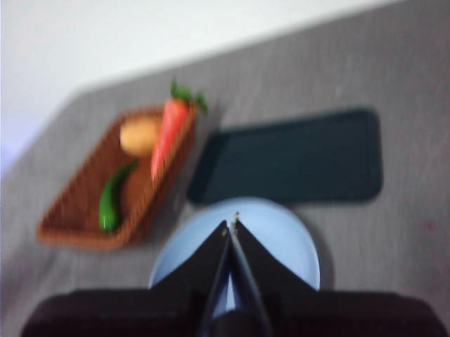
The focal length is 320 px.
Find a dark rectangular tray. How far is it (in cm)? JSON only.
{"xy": [295, 158], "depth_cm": 44.2}
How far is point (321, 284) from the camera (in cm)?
32.5
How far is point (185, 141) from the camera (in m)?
0.52
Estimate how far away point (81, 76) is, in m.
0.95
